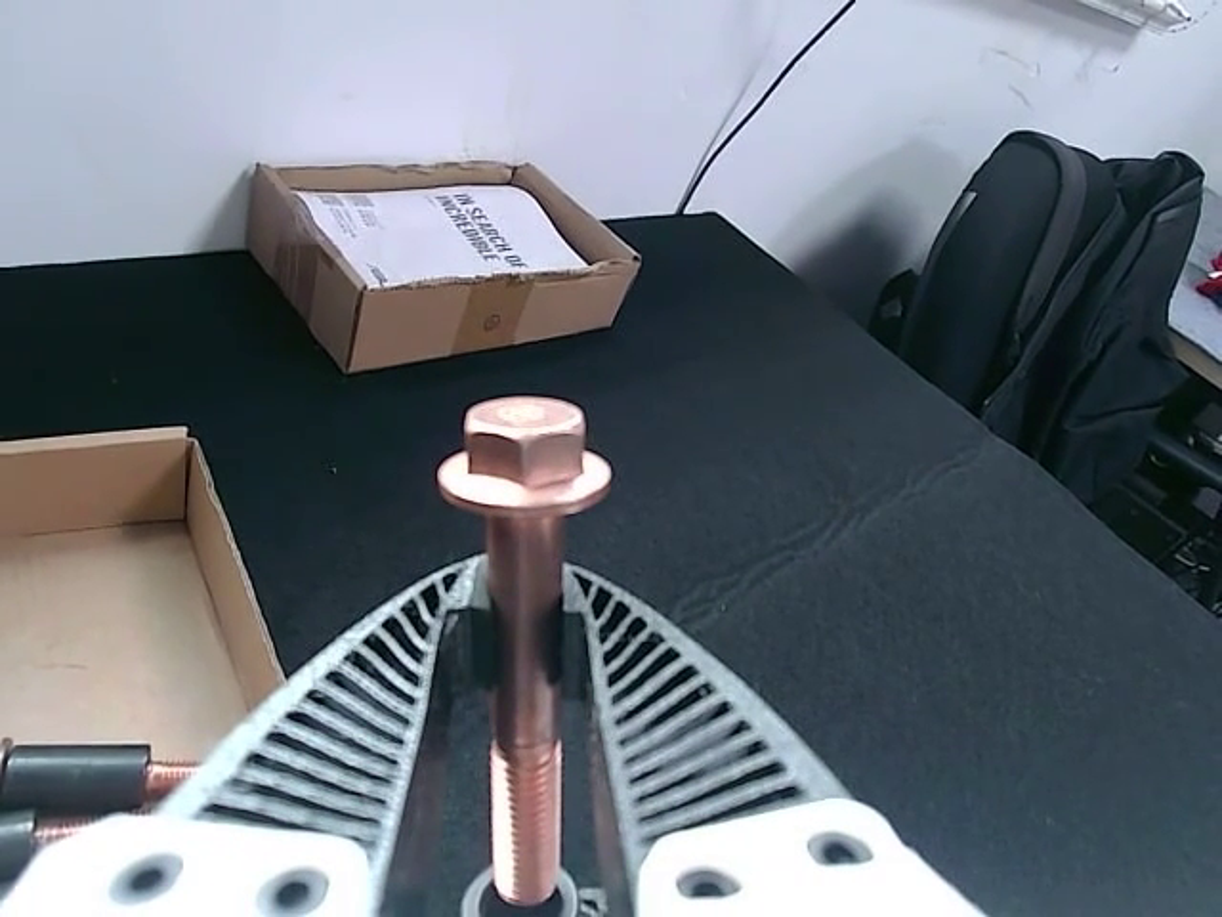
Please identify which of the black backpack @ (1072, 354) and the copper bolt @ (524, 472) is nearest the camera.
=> the copper bolt
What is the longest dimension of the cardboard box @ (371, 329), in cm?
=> 20.6 centimetres
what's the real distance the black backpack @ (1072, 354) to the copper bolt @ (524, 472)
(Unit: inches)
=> 43.8 inches
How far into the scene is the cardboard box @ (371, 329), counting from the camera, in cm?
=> 41.1 centimetres
